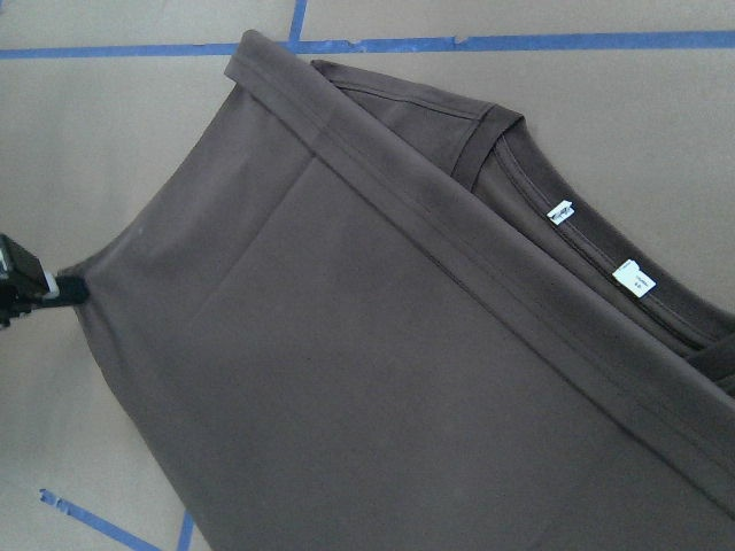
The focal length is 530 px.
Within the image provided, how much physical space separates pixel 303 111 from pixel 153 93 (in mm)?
164

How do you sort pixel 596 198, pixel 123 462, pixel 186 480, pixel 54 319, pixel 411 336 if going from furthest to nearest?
pixel 54 319 → pixel 123 462 → pixel 186 480 → pixel 411 336 → pixel 596 198

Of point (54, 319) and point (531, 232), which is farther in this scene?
point (54, 319)

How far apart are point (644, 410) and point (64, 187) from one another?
1.636ft

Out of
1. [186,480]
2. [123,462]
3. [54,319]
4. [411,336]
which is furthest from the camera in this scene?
[54,319]

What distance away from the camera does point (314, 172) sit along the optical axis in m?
0.380

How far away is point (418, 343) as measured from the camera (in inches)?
13.25

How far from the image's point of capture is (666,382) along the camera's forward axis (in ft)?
0.890

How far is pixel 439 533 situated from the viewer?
0.310 meters

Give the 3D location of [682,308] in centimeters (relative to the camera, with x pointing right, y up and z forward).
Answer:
(16.5, -1.8, 28.0)

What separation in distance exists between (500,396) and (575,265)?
0.286ft

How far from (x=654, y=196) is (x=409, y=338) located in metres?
0.163

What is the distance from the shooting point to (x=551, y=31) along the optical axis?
32.8 cm

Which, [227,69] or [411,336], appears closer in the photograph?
[411,336]

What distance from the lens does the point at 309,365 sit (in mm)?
361

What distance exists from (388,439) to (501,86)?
0.763ft

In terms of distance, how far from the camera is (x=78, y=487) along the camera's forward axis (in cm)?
43.5

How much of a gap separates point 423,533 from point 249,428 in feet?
0.447

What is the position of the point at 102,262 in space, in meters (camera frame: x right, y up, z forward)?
(-0.223, 0.010, 0.444)

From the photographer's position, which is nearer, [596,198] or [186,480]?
[596,198]

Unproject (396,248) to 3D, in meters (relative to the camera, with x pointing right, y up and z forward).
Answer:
(0.018, 0.017, 0.350)

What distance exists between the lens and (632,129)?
0.303m

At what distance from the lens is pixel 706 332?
10.76 inches
